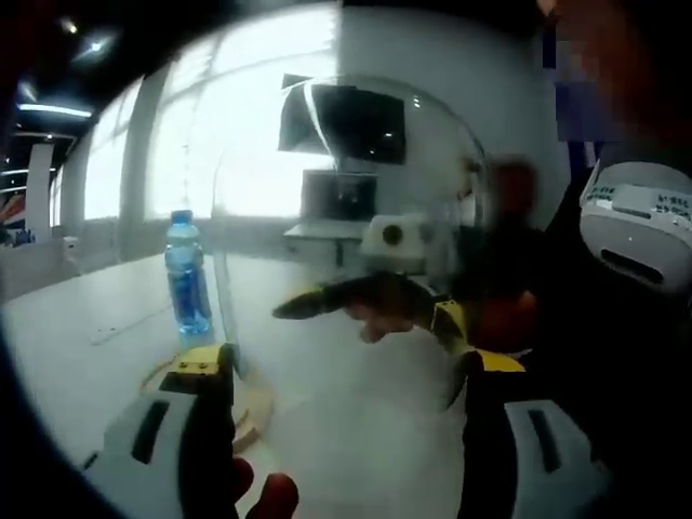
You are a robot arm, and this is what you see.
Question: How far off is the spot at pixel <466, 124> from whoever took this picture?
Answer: 107.4 centimetres.

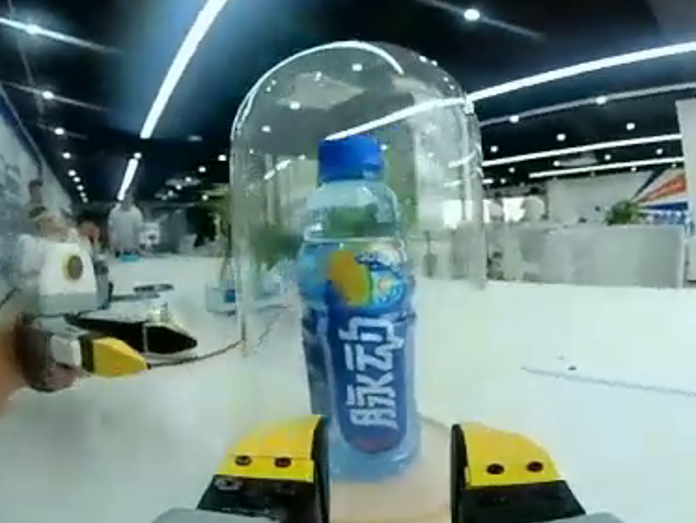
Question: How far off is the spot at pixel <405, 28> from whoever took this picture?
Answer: 299.0 centimetres.

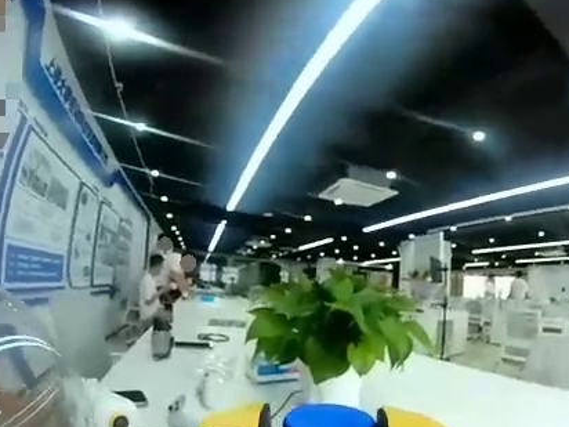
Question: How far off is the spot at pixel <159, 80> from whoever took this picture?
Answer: 267.7 centimetres.

